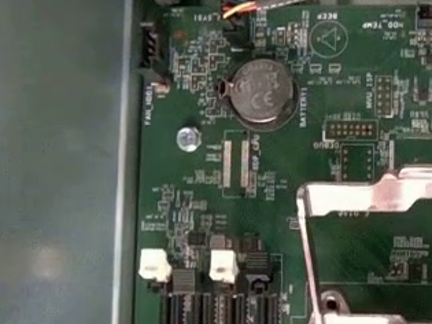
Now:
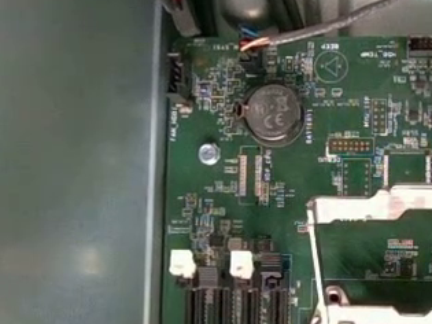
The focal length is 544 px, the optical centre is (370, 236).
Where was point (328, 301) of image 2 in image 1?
[324, 308]
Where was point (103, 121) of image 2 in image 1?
[57, 96]
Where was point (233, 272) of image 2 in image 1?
[214, 275]
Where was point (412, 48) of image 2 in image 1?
[421, 17]
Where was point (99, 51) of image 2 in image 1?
[51, 12]
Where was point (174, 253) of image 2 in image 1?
[145, 252]
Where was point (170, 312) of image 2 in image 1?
[143, 321]
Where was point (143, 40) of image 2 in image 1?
[111, 6]
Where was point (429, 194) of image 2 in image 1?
out of view
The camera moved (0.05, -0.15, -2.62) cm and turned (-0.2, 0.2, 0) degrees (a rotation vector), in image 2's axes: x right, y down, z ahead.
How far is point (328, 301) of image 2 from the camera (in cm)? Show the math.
Match in image 1: (324, 308)
Lens distortion: small
With the camera's turn undone = (324, 308) rotated by (0.2, -0.2, 0) degrees = (322, 306)
Parallax in x = 322 - 328 = -6 px, too small to triangulate
Depth ~ 19.1 cm
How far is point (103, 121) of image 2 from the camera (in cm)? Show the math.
Match in image 1: (57, 96)
Lens distortion: too large to triangulate
Depth ~ 16.2 cm
